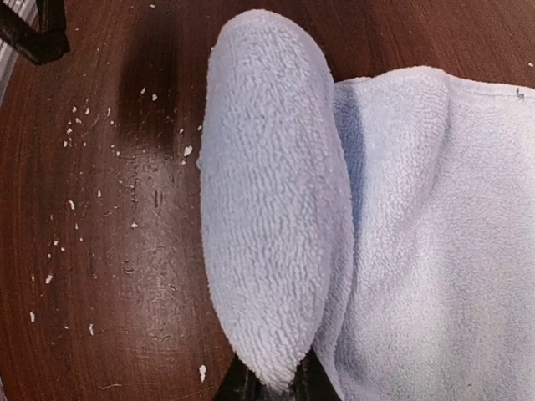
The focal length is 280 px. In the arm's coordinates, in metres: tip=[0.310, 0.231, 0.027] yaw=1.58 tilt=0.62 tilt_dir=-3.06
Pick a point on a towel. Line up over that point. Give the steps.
Towel: at (369, 202)
Spot straight below the gripper: (276, 350)
Gap right in the image ≈ 0.035 m
Gap up in the image ≈ 0.053 m
Image right, in the arm's axes = (cos(yaw), sin(yaw)) = (cos(1.58), sin(1.58)) = (-0.009, 1.000)
Image up, in the arm's axes = (-sin(yaw), cos(yaw)) = (-1.000, -0.009)
Move = gap right · image right + gap up · image up = 0.035 · (-0.009, 1.000) + 0.053 · (-1.000, -0.009) = (-0.053, 0.035) m
Target = tip + move = (0.310, 0.231) + (-0.053, 0.035) = (0.257, 0.266) m
Distance to move = √((-0.053)² + 0.035²) = 0.064 m
Lined up before the move (within 0.02 m)? 0.064 ≥ 0.02, so no
